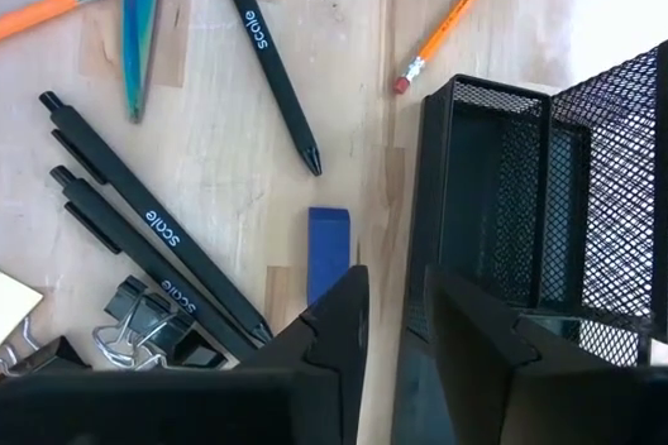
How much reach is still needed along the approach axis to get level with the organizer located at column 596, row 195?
Something like 0.113 m.
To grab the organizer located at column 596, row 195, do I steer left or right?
Hmm, right.
